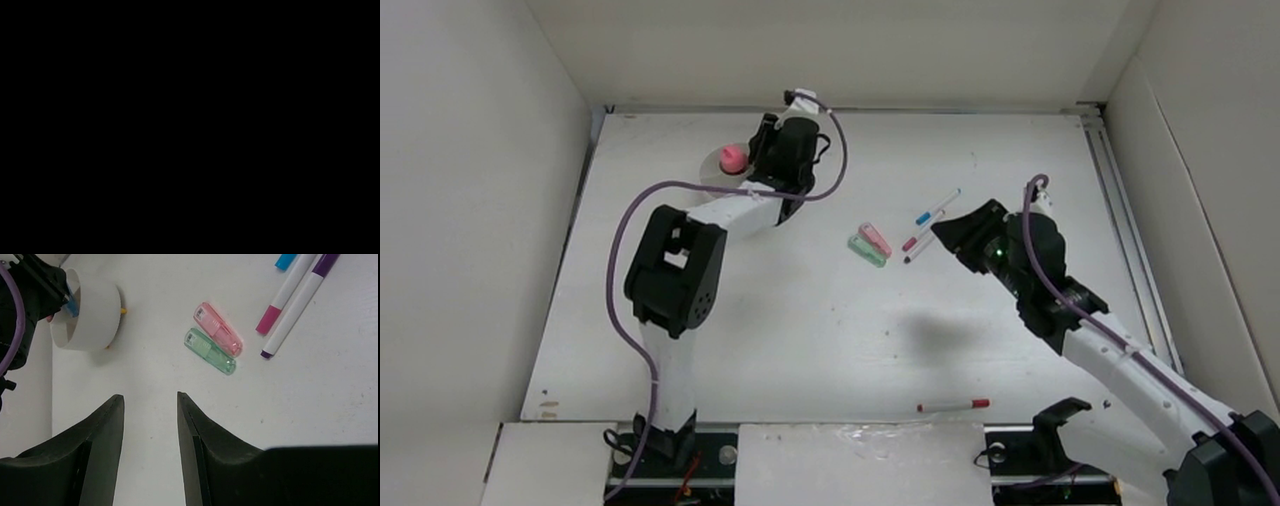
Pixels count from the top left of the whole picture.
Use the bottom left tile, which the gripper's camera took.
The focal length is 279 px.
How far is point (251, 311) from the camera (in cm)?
31.4
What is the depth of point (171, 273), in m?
0.43
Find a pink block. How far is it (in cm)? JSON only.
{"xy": [216, 330], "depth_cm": 33.7}
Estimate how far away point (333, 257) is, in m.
0.25
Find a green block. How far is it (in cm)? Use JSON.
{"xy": [209, 351], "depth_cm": 34.5}
